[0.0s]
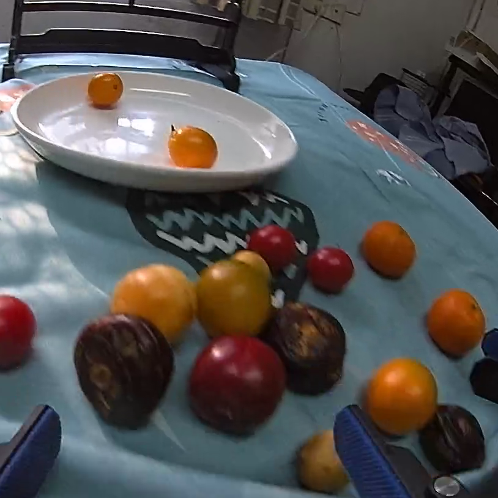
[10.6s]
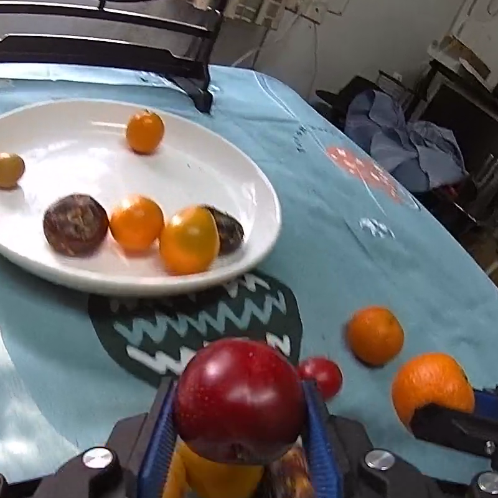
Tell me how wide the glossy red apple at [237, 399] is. 3.8 cm.
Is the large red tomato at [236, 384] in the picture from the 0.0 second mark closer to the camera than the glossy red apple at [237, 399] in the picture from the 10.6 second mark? No.
